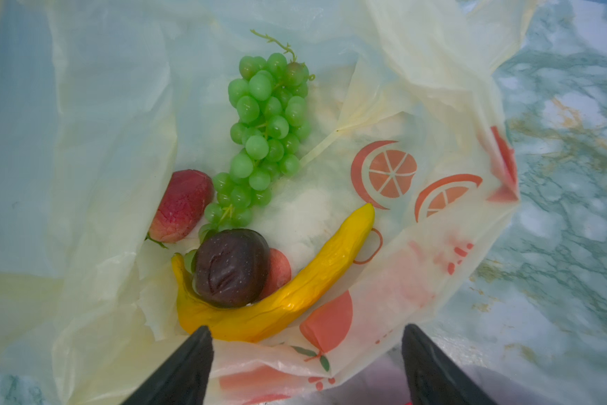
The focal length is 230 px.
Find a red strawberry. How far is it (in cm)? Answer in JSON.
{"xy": [183, 205], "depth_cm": 20.9}
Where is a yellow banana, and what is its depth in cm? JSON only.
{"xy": [279, 301], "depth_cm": 17.4}
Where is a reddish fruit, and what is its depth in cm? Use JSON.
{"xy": [280, 270], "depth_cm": 21.1}
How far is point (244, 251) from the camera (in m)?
0.171
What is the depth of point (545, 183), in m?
0.203
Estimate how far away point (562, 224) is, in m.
0.193
